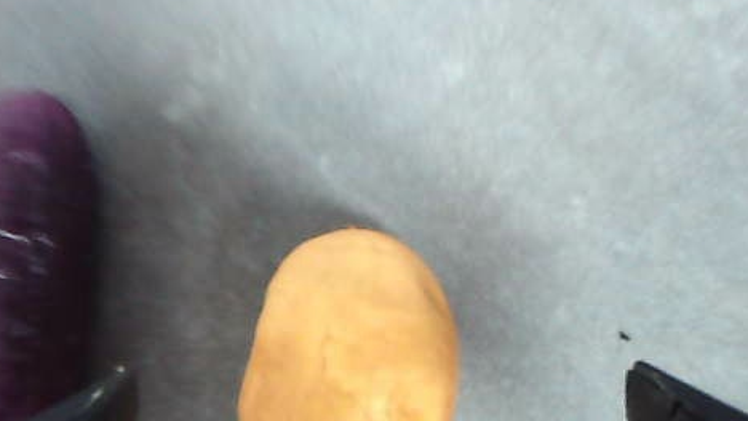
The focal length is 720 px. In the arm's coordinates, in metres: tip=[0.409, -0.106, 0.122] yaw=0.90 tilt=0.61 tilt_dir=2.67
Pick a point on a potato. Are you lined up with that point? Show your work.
Potato: at (347, 407)
Going straight down, the gripper lands at: (416, 399)
Gap right in the image ≈ -0.017 m
Gap up in the image ≈ -0.002 m
Image right, in the arm's axes = (cos(yaw), sin(yaw)) = (cos(0.90), sin(0.90)) = (0.622, 0.783)
Image up, in the arm's axes = (-sin(yaw), cos(yaw)) = (-0.783, 0.622)
Move = gap right × image right + gap up × image up = -0.017 × (0.622, 0.783) + (-0.002) × (-0.783, 0.622) = (-0.009, -0.015) m
Goal = tip + move = (0.409, -0.106) + (-0.009, -0.015) = (0.400, -0.121) m
Distance to move = √((-0.009)² + (-0.015)²) = 0.017 m
Lined up (within 0.02 m)? 0.017 < 0.02, so yes
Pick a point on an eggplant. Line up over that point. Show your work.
Eggplant: at (16, 268)
Going straight down, the gripper lands at: (416, 399)
Gap right in the image ≈ -0.122 m
Gap up in the image ≈ 0.041 m
Image right, in the arm's axes = (cos(yaw), sin(yaw)) = (cos(0.90), sin(0.90)) = (0.622, 0.783)
Image up, in the arm's axes = (-sin(yaw), cos(yaw)) = (-0.783, 0.622)
Move = gap right × image right + gap up × image up = -0.122 × (0.622, 0.783) + 0.041 × (-0.783, 0.622) = (-0.108, -0.070) m
Goal = tip + move = (0.409, -0.106) + (-0.108, -0.070) = (0.301, -0.176) m
Distance to move = √((-0.108)² + (-0.070)²) = 0.129 m
Lined up to begin with (within 0.02 m)? 0.129 ≥ 0.02, so no
